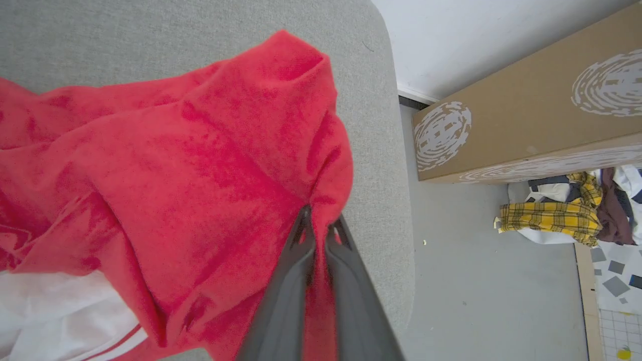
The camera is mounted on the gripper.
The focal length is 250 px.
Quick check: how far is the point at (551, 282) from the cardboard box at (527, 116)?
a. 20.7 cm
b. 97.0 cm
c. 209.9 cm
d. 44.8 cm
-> b.
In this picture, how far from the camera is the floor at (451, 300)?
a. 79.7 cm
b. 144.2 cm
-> a.
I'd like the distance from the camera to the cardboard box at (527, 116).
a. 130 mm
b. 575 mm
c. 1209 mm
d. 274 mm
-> b.
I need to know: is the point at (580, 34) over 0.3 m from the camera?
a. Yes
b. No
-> a.
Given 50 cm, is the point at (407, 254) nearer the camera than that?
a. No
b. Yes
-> b.
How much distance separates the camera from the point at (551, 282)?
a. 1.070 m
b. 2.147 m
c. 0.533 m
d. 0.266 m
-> a.
